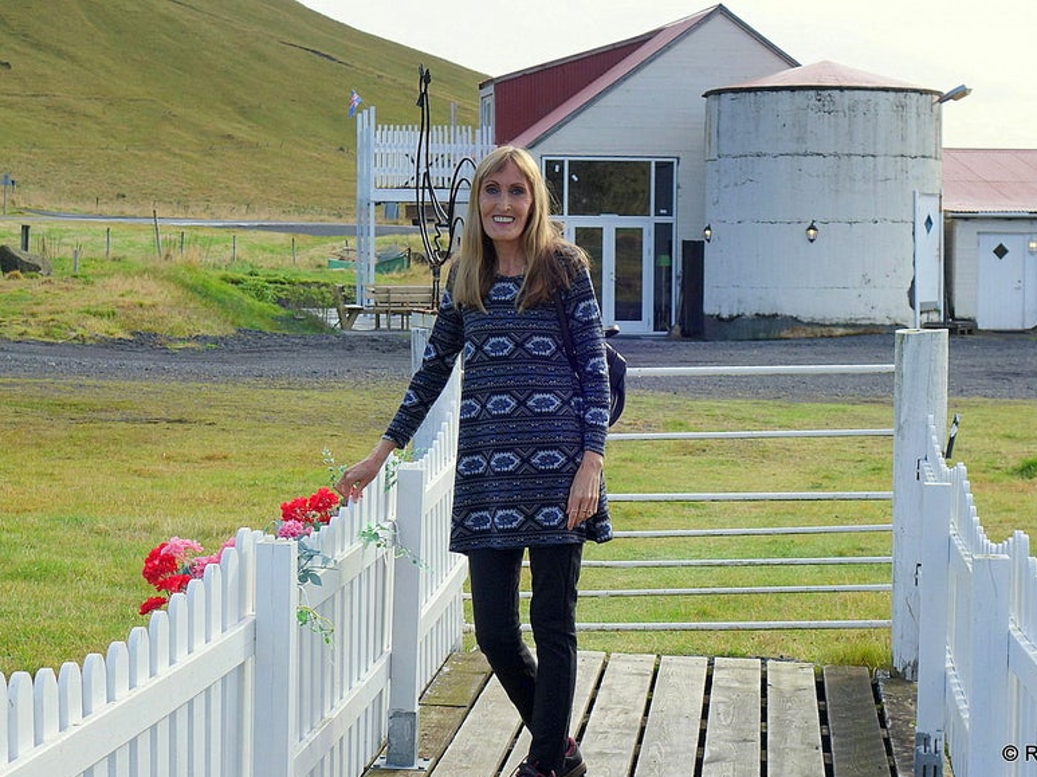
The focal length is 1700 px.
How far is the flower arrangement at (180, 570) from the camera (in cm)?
461.3
